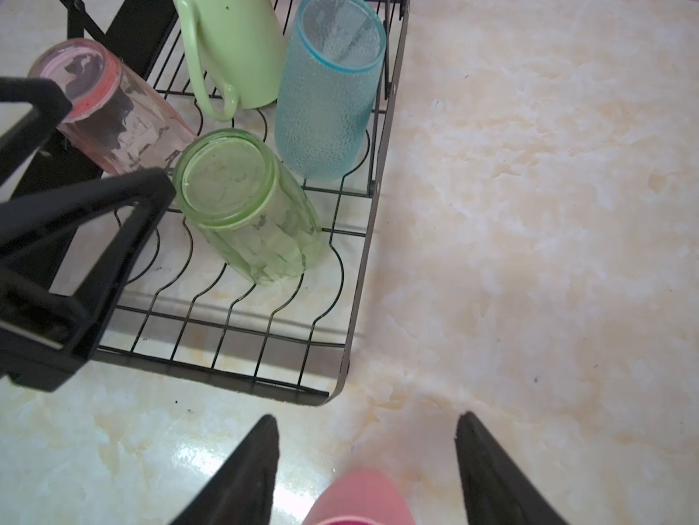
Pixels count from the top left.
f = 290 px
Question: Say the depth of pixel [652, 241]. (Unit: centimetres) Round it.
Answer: 25

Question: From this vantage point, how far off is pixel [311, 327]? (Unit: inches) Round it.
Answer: 10

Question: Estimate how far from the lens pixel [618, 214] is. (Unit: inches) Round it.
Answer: 10

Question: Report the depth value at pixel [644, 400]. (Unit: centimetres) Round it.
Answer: 21

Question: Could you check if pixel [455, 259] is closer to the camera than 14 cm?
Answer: no

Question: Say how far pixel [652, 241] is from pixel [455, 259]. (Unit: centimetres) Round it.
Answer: 18

